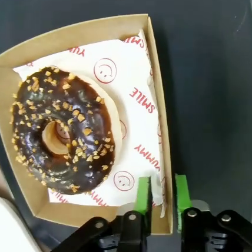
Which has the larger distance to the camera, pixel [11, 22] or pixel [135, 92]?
pixel [11, 22]
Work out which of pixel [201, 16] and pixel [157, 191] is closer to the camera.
pixel [201, 16]
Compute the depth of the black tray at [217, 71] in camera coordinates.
5.2 in
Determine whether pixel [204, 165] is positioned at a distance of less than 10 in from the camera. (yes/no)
yes
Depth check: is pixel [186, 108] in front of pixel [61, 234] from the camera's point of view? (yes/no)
yes
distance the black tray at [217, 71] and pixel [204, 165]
2.8 in
